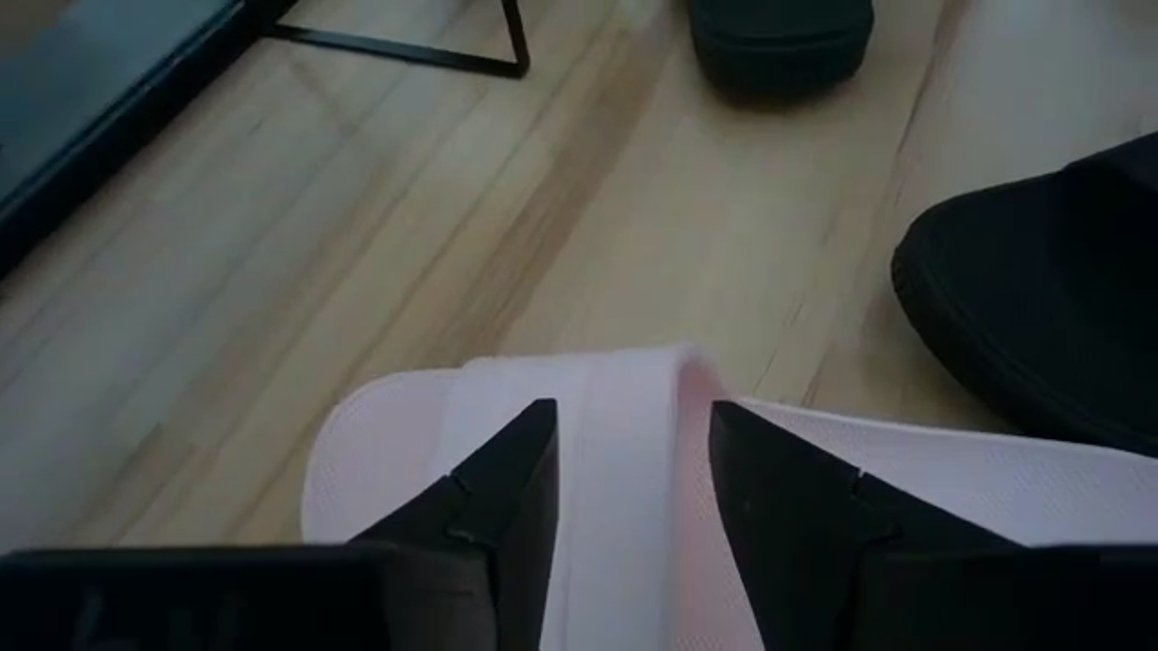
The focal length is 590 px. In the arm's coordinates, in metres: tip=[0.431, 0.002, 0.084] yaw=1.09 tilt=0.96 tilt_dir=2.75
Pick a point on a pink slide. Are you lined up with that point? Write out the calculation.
Pink slide: at (645, 594)
Going straight down, the gripper lands at: (644, 481)
Error right in the image ≈ -0.001 m
Error up in the image ≈ -0.022 m
Image right, in the arm's axes = (cos(yaw), sin(yaw)) = (cos(1.09), sin(1.09)) = (0.462, 0.887)
Image up, in the arm's axes = (-sin(yaw), cos(yaw)) = (-0.887, 0.462)
Move = error right * image right + error up * image up = -0.001 * (0.462, 0.887) + (-0.022) * (-0.887, 0.462) = (0.019, -0.011) m
Goal = tip + move = (0.431, 0.002) + (0.019, -0.011) = (0.450, -0.009) m
Length of the move = sqrt(0.019^2 + (-0.011)^2) = 0.022 m
Lined up (within 0.02 m)? 0.022 >= 0.02, so no
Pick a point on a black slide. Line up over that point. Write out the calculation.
Black slide: at (778, 46)
Going straight down, the gripper lands at: (644, 481)
Error right in the image ≈ 0.069 m
Error up in the image ≈ 0.198 m
Image right, in the arm's axes = (cos(yaw), sin(yaw)) = (cos(1.09), sin(1.09)) = (0.462, 0.887)
Image up, in the arm's axes = (-sin(yaw), cos(yaw)) = (-0.887, 0.462)
Move = error right * image right + error up * image up = 0.069 * (0.462, 0.887) + 0.198 * (-0.887, 0.462) = (-0.144, 0.153) m
Goal = tip + move = (0.431, 0.002) + (-0.144, 0.153) = (0.287, 0.155) m
Length of the move = sqrt((-0.144)^2 + 0.153^2) = 0.210 m
Lined up already (within 0.02 m)? 0.210 >= 0.02, so no
